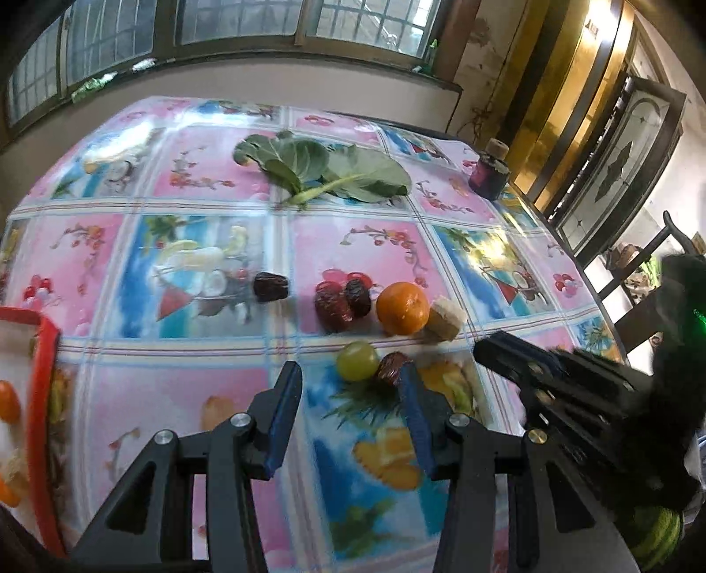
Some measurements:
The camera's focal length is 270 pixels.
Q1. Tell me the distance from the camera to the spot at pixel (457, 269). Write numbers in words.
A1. Twenty-five centimetres.

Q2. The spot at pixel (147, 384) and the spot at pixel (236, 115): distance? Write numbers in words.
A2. Thirty-four centimetres.

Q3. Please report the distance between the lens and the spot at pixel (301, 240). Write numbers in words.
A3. Twenty-two centimetres.

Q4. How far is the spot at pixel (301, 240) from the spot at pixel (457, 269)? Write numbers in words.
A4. Fifteen centimetres.

